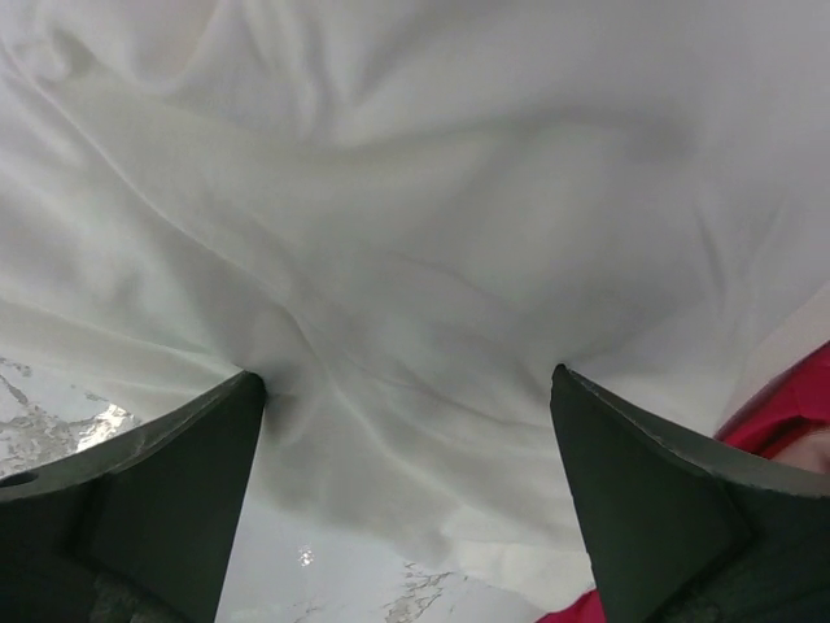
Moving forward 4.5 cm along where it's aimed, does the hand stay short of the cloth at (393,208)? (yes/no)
no

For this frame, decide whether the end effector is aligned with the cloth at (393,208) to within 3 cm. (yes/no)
no

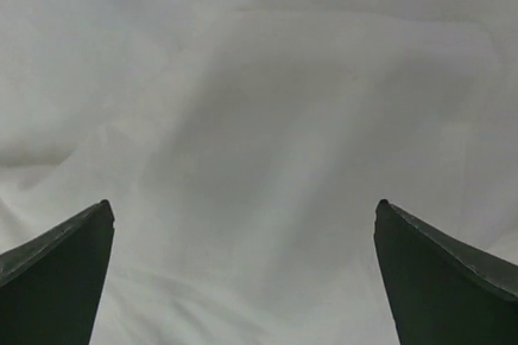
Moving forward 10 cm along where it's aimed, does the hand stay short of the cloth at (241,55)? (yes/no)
no

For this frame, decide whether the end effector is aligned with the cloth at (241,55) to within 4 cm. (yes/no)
yes

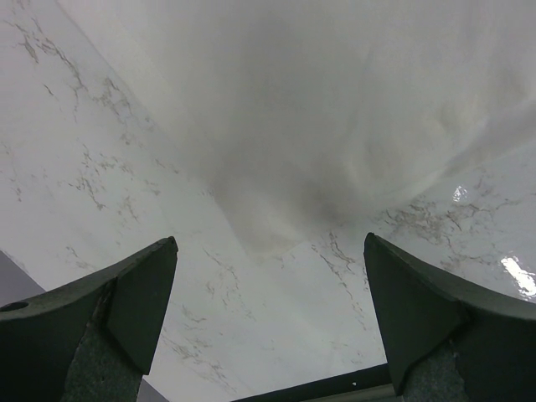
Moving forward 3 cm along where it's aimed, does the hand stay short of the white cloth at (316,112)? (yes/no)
yes

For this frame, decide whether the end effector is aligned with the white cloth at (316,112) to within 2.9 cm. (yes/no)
no

